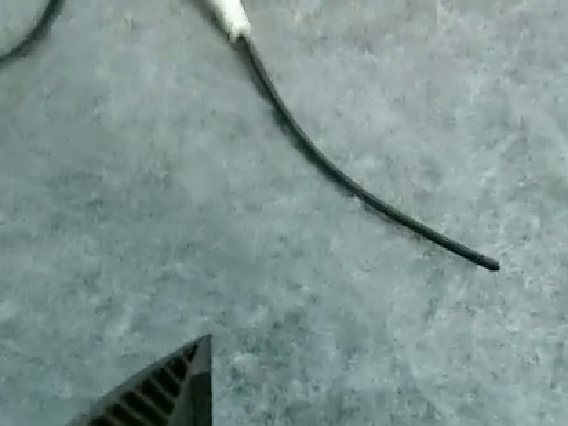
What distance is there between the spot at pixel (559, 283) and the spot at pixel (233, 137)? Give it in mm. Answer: 117 mm
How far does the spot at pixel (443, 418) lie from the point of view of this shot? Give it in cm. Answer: 18.7 cm
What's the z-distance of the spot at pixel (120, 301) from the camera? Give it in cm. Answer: 20.0 cm
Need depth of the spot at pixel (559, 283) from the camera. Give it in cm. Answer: 20.2 cm
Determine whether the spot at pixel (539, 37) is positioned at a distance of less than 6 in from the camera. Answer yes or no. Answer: no
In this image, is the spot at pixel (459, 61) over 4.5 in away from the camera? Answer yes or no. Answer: yes
